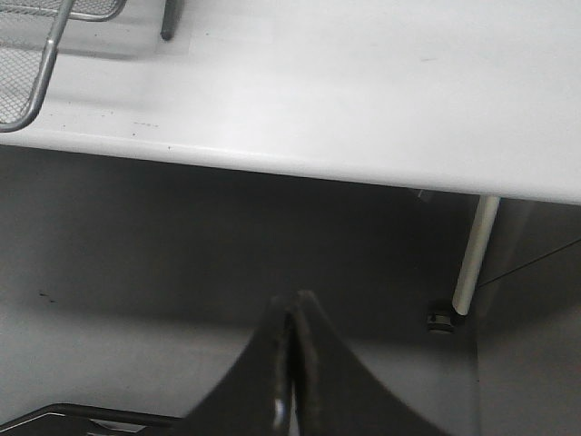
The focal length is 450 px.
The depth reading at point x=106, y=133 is 38 cm.
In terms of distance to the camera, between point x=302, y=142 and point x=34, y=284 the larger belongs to point x=34, y=284.
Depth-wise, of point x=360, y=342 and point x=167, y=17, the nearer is point x=167, y=17.
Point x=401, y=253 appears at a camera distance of 109 cm.
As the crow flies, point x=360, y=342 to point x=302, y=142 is 75 cm.
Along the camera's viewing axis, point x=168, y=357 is 100 cm out.
